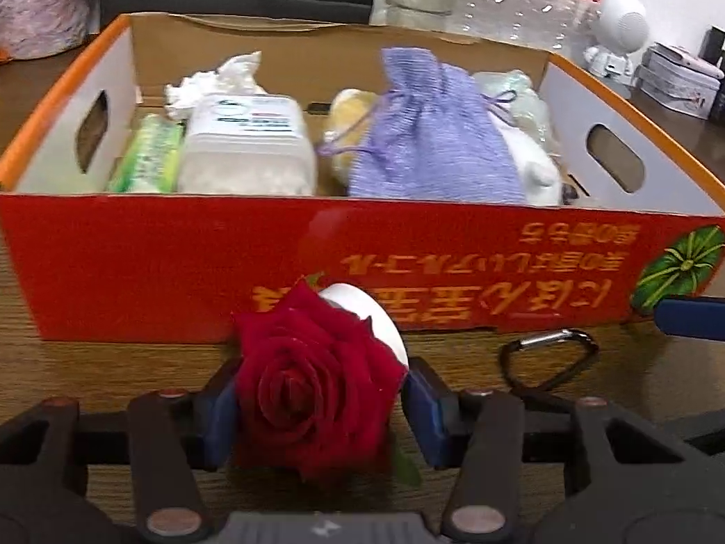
Q: Rotate the picture so its left edge becomes the top. Is the carabiner now above or below the red rose @ x=317, y=392?
[1] above [2] below
A: 2
Q: To make the carabiner bump the red rose @ x=317, y=392 by a sideways shove, should the shove go leftward or rightward, as the camera sees it?
[1] leftward [2] rightward
A: 1
Q: Compared with the right side of the image, does the left side show less or more of the orange cardboard box @ x=192, y=257?
[1] more [2] less
A: 1
